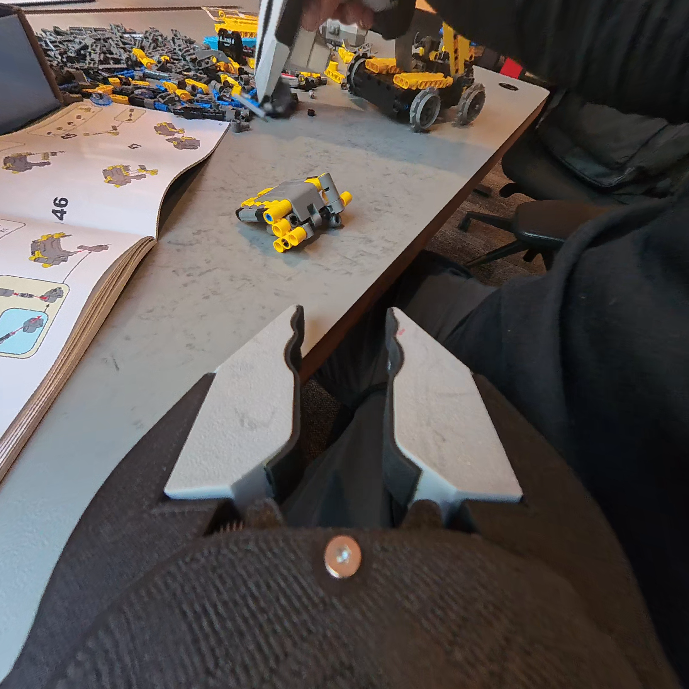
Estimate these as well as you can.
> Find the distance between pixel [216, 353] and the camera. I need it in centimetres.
14.3 centimetres
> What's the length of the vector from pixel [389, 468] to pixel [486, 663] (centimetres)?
3.8 centimetres
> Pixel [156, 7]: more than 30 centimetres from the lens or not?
Yes
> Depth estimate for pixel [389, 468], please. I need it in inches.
3.0 inches
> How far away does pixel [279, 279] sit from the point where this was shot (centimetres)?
17.7 centimetres
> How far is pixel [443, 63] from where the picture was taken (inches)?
14.0 inches
